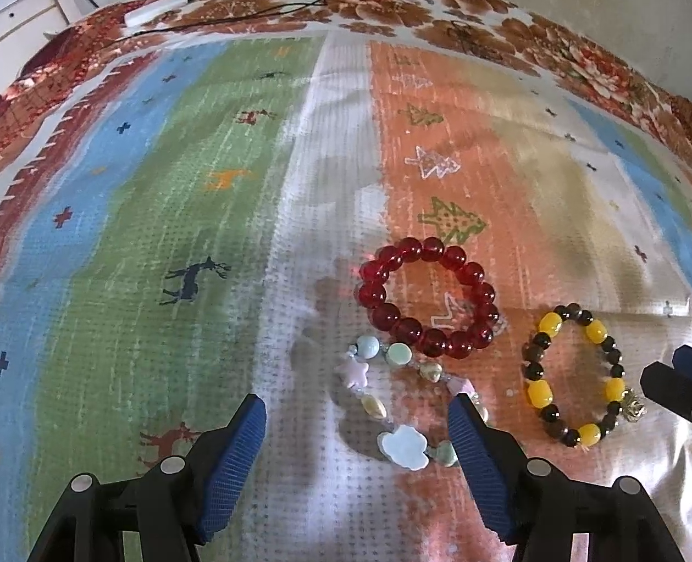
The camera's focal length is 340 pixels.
> Find the real distance, not the image one, between the spot at pixel (282, 439) and the striped cloth seen at (241, 184). (Unit: centimetres)
15.2
> How much more depth does the spot at pixel (155, 81) have than the spot at pixel (632, 313) (centimetres)?
12.4
> Let me know the depth of the striped cloth seen at (241, 184). (Unit: centimetres)
20.1
> Depth to the spot at pixel (317, 28), please. (Unit: centimetres)
40.4
> Which one is closer up, the spot at pixel (560, 112) or the spot at pixel (627, 344)?
spot at pixel (627, 344)
> Tell me how far it is between the spot at pixel (195, 121) and the spot at pixel (155, 81). (Unit: centimetres)
15.1
> Is the spot at pixel (195, 121) nearer than 40 centimeters to the camera or not?
yes
